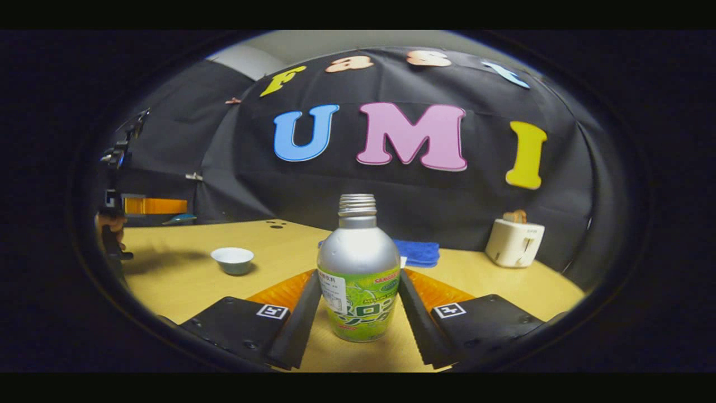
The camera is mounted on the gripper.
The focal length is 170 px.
Is the surface at 313,246 located more distant from the camera compared to the surface at 417,278? (Y/N) Y
Camera-wise, the surface at 480,215 or the surface at 235,204, which is closer? the surface at 480,215
From the camera, how far is the surface at 225,234? No need to be exact. 46cm
More than 20cm between the camera and the surface at 428,127? (Y/N) Y
Please report the distance between the lens and the surface at 413,143. No need to be exact. 48cm
